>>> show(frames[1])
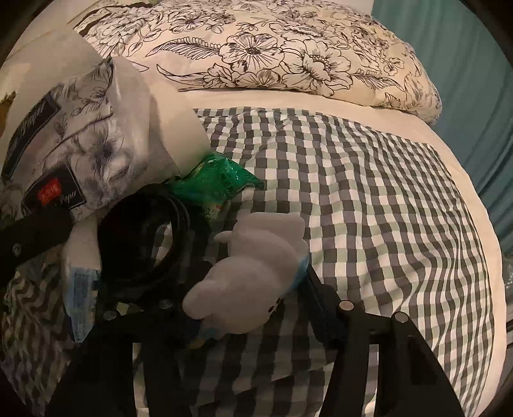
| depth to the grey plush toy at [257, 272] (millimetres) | 81 |
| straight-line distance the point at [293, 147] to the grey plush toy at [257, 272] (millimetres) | 139 |
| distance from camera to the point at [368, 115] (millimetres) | 268 |
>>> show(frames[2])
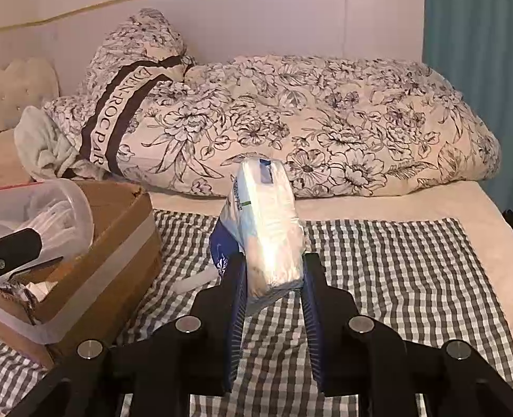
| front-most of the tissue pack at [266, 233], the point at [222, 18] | tissue pack at [266, 233] |
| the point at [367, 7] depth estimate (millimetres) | 1077 |
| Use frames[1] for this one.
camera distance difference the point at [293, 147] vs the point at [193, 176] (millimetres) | 45 |
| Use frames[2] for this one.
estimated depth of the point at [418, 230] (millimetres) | 566 |
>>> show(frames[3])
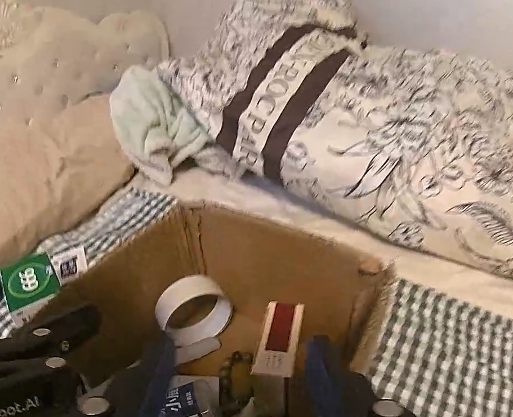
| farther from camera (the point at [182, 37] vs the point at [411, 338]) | point at [182, 37] |
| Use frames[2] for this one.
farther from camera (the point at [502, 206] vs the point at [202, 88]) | point at [502, 206] |
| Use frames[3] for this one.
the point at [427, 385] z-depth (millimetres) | 312 |
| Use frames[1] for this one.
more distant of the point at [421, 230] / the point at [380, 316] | point at [421, 230] |
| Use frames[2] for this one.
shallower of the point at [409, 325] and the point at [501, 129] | point at [409, 325] |
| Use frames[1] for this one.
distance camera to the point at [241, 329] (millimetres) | 80 |
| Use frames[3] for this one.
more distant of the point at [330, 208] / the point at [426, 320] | point at [330, 208] |
